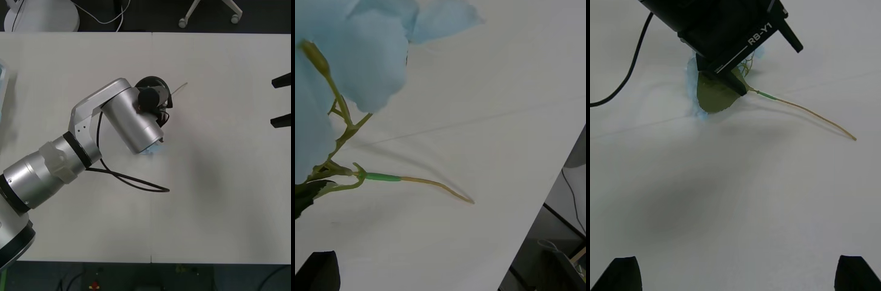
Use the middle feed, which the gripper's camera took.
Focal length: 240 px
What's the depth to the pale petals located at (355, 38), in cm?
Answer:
It's roughly 11.1 cm from the lens.
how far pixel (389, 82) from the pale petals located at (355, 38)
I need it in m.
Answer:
My estimate is 0.030 m.
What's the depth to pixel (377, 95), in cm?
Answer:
13.5 cm from the camera.
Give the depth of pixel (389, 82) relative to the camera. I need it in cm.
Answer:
About 13.4 cm from the camera.
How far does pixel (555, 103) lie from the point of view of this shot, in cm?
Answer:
The camera is 26.4 cm from pixel (555, 103).
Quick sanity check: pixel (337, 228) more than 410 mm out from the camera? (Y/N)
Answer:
N
